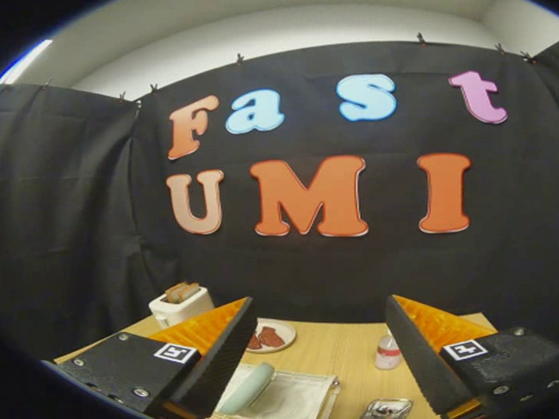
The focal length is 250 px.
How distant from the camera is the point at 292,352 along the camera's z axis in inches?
24.52

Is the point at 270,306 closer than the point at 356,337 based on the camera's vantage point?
No

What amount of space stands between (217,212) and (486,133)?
3.089 feet

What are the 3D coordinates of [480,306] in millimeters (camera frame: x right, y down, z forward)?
(633, 364, 567)

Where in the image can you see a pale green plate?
(247, 388)

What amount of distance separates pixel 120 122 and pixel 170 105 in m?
0.284

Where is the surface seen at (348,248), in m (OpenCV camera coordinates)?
(0.203, 0.134, 0.723)

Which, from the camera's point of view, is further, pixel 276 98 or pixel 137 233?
pixel 137 233

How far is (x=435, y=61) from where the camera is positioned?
56.9cm

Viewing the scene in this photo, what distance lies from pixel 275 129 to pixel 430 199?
535 mm

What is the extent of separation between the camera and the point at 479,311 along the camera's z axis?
570mm

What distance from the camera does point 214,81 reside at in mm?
864

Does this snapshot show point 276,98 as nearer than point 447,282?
No

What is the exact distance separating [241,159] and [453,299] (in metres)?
0.868

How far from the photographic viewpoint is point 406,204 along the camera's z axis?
0.653 metres

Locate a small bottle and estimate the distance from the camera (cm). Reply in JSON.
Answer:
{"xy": [387, 352], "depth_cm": 41.1}

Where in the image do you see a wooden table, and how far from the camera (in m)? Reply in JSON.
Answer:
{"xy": [345, 358], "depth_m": 0.564}

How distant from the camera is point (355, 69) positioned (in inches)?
26.33

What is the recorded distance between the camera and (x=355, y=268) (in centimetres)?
72.0

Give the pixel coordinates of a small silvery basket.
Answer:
(385, 414)

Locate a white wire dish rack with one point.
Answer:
(295, 405)

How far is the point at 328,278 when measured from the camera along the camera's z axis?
75.1 cm

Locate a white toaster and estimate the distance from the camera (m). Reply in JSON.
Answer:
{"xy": [183, 309], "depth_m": 0.663}
